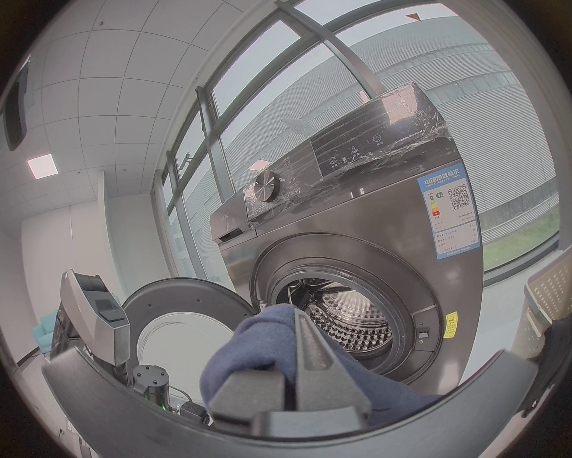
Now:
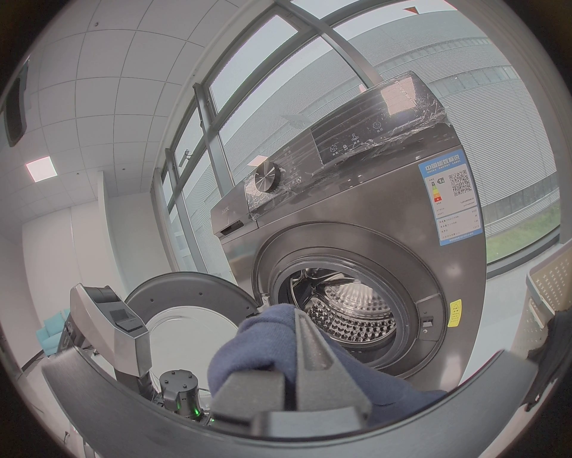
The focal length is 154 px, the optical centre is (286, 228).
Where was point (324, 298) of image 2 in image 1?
[322, 305]
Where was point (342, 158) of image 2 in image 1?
[341, 171]
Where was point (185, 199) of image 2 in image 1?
[184, 202]
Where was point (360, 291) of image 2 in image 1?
[358, 299]
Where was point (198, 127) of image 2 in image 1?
[200, 130]
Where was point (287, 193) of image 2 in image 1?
[286, 204]
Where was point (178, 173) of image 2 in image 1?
[179, 175]
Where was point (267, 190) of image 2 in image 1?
[266, 200]
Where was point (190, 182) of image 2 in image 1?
[190, 185]
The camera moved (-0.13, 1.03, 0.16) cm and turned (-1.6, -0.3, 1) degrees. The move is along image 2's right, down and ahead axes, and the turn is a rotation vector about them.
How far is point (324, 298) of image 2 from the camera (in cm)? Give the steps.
In image 1: (322, 305)
Lens distortion: small
Corrected for the turn = (322, 305) rotated by (1.6, 0.3, -1) degrees = (324, 299)
Disparity in y = 299 - 298 = 1 px, too small to triangulate
Depth by eye ≈ 62.3 cm
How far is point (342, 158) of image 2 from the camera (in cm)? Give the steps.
In image 1: (341, 171)
Lens distortion: too large to triangulate
Depth by eye ≈ 19.2 cm
